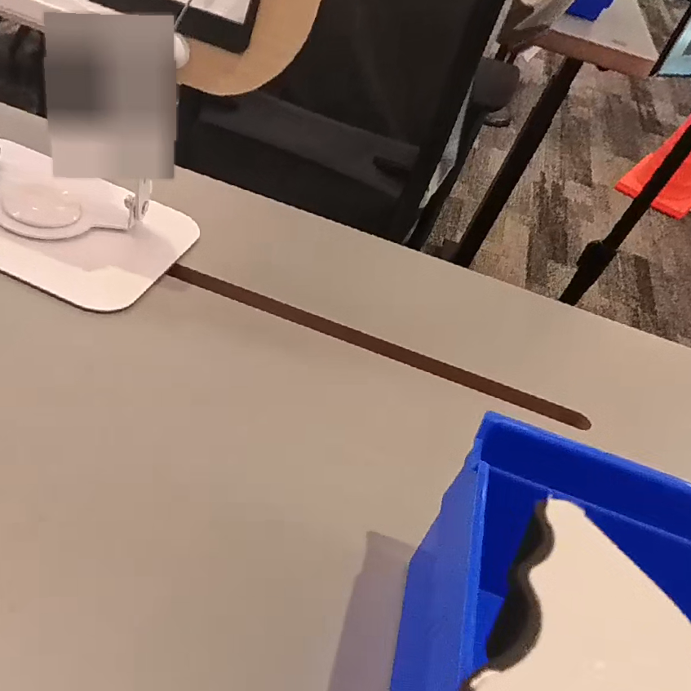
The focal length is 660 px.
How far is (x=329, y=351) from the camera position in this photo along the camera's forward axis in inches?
20.07

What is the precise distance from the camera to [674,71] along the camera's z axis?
43.00 inches

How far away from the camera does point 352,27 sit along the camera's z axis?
119.0cm

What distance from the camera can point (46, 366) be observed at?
0.393 meters

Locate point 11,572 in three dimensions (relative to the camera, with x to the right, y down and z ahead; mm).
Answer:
(-159, 106, 274)

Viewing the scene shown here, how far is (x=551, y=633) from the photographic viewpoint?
0.089 m

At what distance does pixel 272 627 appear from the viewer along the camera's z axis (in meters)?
0.307

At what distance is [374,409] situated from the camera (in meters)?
0.473

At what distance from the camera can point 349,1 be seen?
1.169 m

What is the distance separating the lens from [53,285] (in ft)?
1.486

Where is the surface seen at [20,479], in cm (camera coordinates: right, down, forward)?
(-17.4, 6.9, 31.9)
